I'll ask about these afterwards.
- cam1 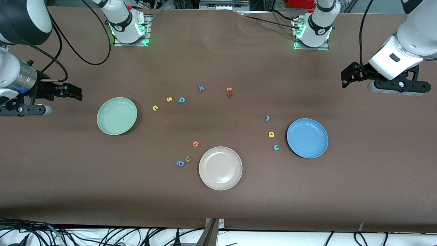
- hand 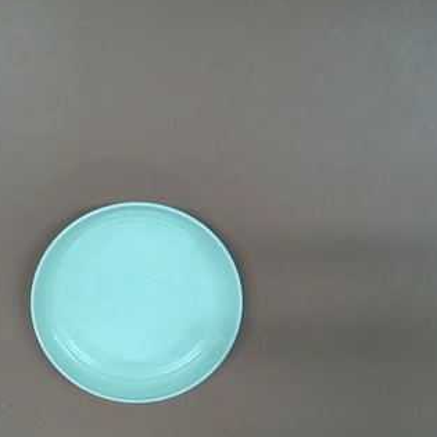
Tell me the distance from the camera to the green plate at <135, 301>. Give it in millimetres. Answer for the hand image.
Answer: Maybe 523 millimetres.
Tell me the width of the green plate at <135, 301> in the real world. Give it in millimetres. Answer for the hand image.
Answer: 198 millimetres or so.
